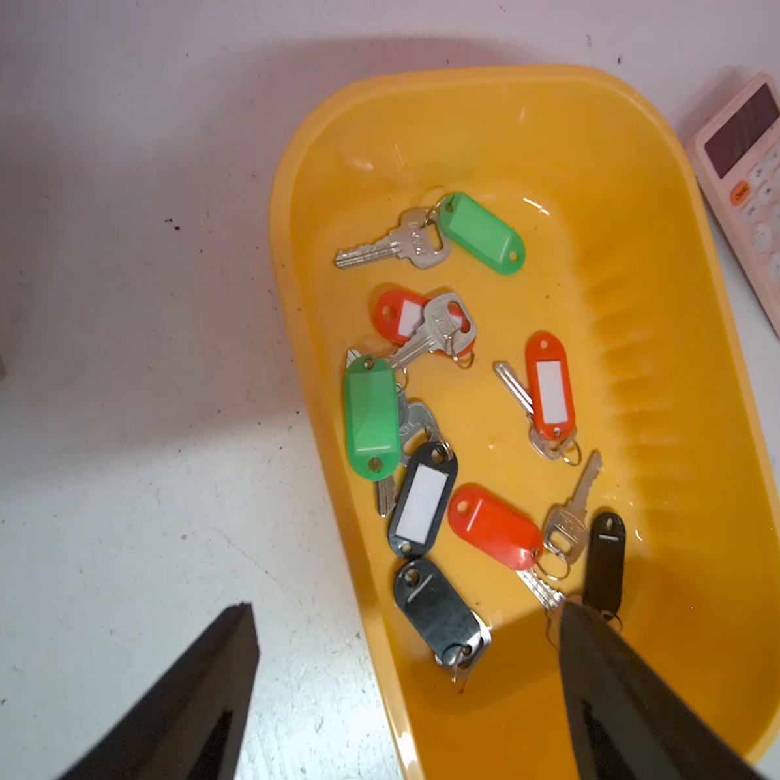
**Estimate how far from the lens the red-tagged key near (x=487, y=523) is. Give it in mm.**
In camera coordinates, the red-tagged key near (x=487, y=523) has a depth of 202 millimetres.

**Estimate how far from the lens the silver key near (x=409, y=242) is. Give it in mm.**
In camera coordinates, the silver key near (x=409, y=242) has a depth of 207 millimetres.

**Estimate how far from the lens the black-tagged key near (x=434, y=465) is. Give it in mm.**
In camera coordinates, the black-tagged key near (x=434, y=465) has a depth of 197 millimetres.

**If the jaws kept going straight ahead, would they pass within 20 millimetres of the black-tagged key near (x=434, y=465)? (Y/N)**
N

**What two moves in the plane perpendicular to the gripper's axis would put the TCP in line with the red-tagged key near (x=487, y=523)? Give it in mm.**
The sideways and vertical offset from the gripper's axis to the red-tagged key near (x=487, y=523) is 38 millimetres right and 57 millimetres down.

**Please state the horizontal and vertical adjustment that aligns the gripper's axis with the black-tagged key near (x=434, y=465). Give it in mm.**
The alignment correction needed for the black-tagged key near (x=434, y=465) in the gripper frame is 13 millimetres right and 31 millimetres down.

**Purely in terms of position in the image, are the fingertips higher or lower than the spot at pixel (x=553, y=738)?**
In the image, the fingertips appear higher than the spot at pixel (x=553, y=738).

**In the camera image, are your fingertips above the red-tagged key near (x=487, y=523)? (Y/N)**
N.

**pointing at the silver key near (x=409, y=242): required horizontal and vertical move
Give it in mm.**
Getting the TCP in line with the silver key near (x=409, y=242) takes 2 millimetres right and 51 millimetres up.

